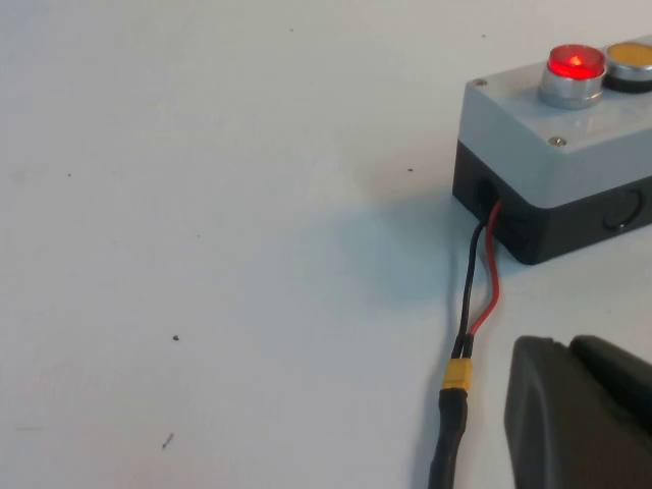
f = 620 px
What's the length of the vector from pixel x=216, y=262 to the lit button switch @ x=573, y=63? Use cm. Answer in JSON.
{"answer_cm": 19.3}
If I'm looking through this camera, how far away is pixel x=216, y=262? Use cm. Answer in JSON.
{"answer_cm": 32.2}
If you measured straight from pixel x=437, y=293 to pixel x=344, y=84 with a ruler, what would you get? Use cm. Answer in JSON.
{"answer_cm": 21.8}
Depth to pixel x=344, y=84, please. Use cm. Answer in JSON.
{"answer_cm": 45.5}
